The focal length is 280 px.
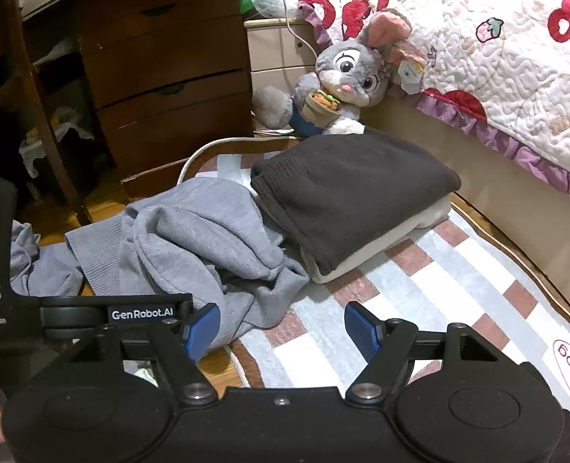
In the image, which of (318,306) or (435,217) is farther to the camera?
(435,217)

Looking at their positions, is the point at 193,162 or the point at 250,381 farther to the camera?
the point at 193,162

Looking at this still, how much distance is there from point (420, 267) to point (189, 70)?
1.980ft

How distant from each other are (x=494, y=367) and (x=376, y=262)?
16.48 inches

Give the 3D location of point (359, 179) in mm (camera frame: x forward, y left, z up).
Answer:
(426, -114, 80)

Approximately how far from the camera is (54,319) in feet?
0.300

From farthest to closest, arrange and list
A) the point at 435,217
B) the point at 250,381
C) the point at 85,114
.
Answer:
1. the point at 85,114
2. the point at 435,217
3. the point at 250,381

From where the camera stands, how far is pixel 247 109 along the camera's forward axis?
2.079ft

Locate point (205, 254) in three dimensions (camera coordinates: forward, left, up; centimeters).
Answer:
(37.1, 10.7, -3.0)

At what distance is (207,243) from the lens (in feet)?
1.219

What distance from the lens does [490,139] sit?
45.0cm

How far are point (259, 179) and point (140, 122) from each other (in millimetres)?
328

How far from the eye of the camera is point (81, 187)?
0.705 metres

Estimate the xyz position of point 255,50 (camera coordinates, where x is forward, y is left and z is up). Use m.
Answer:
(0.744, 0.089, 0.557)

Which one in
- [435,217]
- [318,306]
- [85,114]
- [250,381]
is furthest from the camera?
[85,114]

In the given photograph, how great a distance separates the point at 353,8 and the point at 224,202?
2.632 ft

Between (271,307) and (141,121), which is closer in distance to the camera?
(271,307)

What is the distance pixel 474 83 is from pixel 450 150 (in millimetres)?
187

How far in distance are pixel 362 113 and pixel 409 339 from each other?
882mm

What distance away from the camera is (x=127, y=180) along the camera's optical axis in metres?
0.615

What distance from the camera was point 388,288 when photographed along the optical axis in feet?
1.376

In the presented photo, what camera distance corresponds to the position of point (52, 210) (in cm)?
69.4

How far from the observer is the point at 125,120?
0.530 meters
